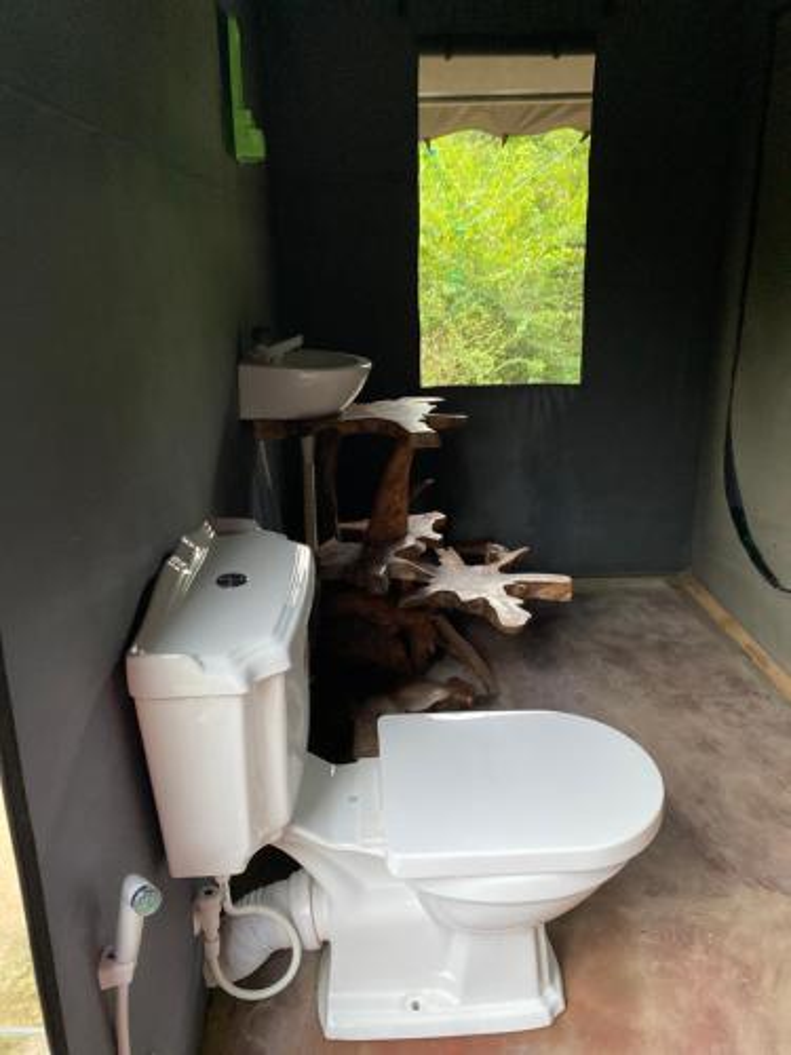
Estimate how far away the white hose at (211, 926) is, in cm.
148.2
